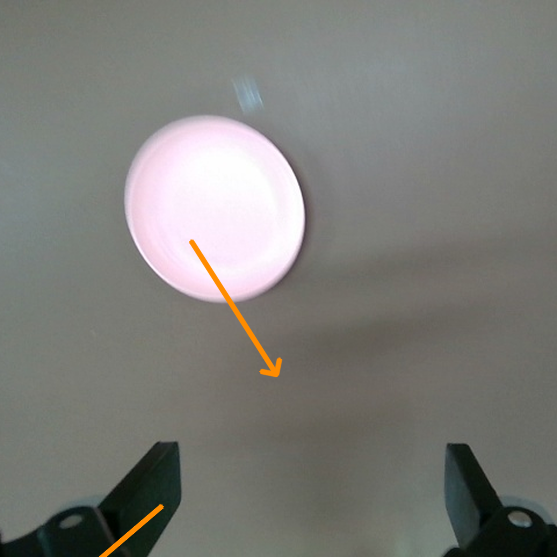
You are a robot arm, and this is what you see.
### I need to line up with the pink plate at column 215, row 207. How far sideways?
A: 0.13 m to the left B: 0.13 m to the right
A

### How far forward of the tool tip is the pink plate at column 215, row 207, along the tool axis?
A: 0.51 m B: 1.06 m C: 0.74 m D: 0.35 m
D

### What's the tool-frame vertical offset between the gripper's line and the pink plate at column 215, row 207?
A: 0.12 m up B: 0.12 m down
A

